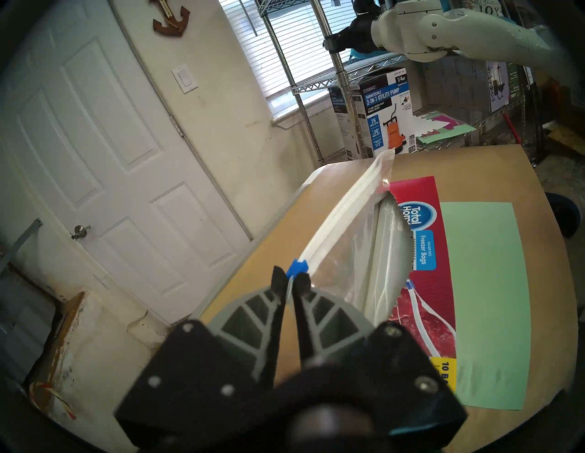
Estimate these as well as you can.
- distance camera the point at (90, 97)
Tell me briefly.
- Approximately 77.8 centimetres.
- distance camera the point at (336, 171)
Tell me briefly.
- Approximately 57.5 centimetres.
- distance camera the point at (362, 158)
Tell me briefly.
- Approximately 77.5 centimetres.
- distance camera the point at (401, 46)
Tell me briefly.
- Approximately 32.9 centimetres.
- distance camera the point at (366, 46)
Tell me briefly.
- Approximately 39.0 centimetres.
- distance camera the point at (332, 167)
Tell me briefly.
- Approximately 60.4 centimetres.
